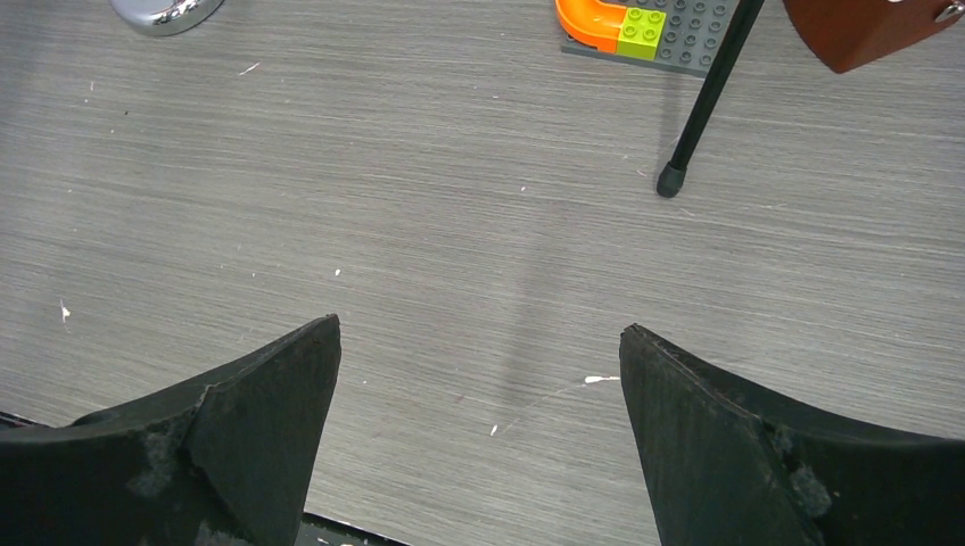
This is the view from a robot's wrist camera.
Input: So in this frame, is the rubber-tipped tripod leg near (669, 182) off to the right or the left of the gripper?
Output: Right
Input: State whether the gripper appears to the left or right of the grey studded plate near (694, 29) in the photo.
Output: Left
Input: The grey studded plate near (694, 29) remains still. In the picture, must the rubber-tipped tripod leg near (669, 182) travel down or up to get to it?
Output: Up
